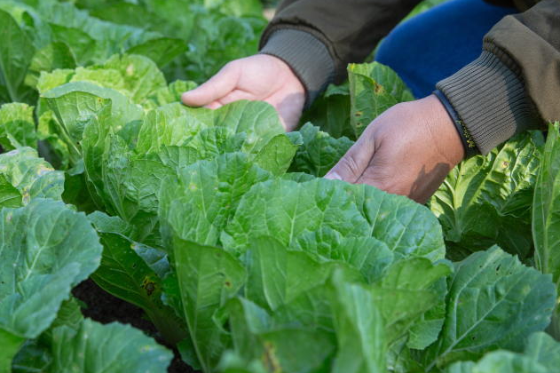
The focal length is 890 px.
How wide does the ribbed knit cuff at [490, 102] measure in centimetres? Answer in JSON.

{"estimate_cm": 8.0}

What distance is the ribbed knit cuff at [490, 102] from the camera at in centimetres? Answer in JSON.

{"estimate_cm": 83.9}

